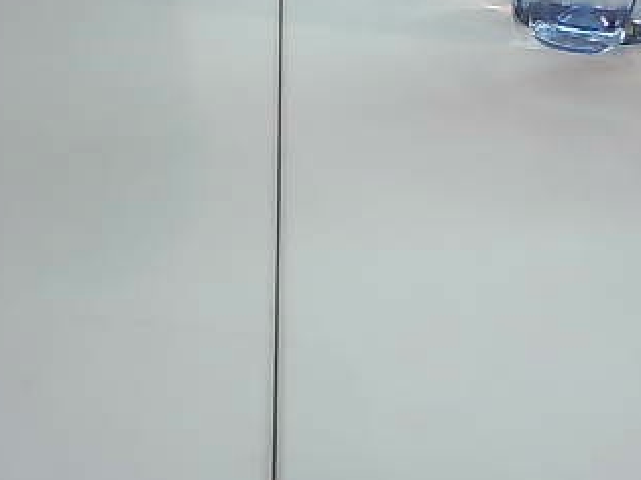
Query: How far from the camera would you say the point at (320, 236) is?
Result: approximately 284 mm
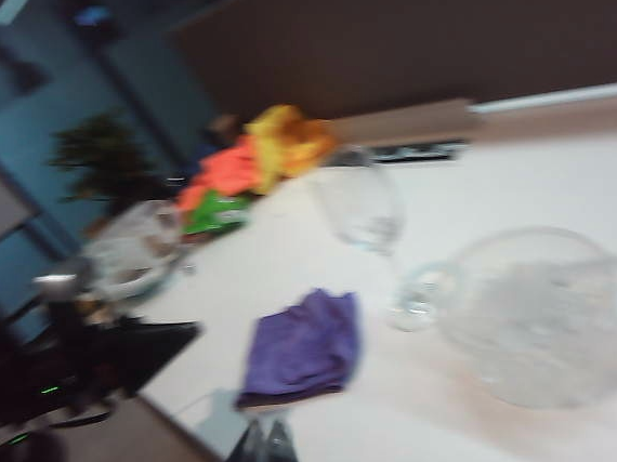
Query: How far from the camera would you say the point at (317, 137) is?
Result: approximately 1069 mm
